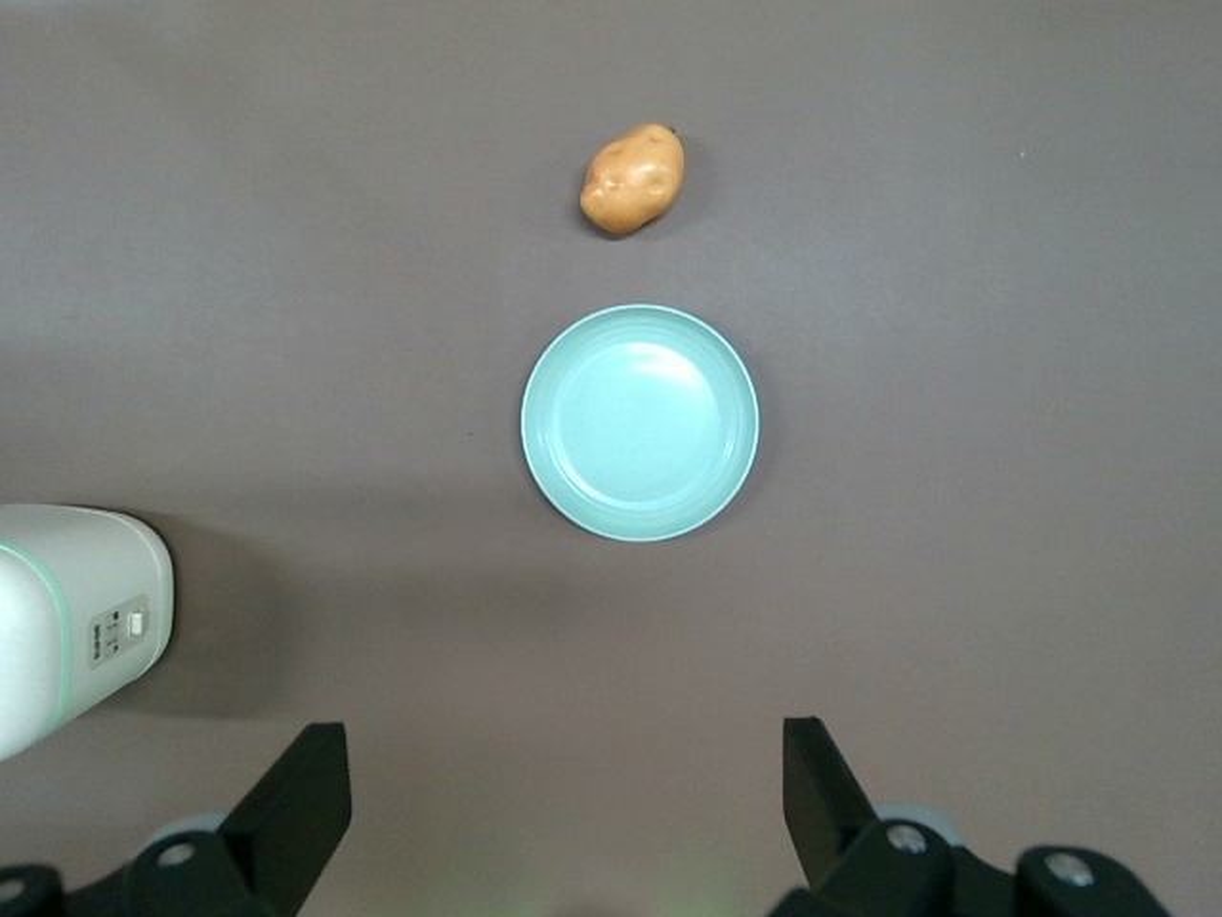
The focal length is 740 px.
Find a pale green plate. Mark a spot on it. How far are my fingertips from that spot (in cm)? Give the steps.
Where the fingertips would meet: at (573, 712), depth ≈ 15.5 cm
Pale green plate: at (640, 421), depth ≈ 62.7 cm
Forward = object depth − fingertip depth = 62.7 − 15.5 = 47.2 cm
Right of the fingertips ≈ 2.8 cm
Down from the fingertips ≈ -8.6 cm
Straight-line distance = √(forward² + right² + down²) = √(47.2² + 2.8² + (-8.6)²) = 48.1 cm
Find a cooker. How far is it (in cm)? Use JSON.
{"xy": [67, 633], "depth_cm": 52.7}
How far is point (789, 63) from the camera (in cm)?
60.1
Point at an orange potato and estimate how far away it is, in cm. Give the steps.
Location: (632, 178)
Opposite edges: (583, 209), (682, 151)
Size in the image = √((682 − 583)² + (209 − 151)²) = 115 px
Real size ≈ 8.8 cm
Depth = focal length × real size / size in the image = 740 × 8.8 / 115 = 56.6 cm
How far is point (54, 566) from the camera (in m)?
0.527
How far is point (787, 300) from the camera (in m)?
0.621
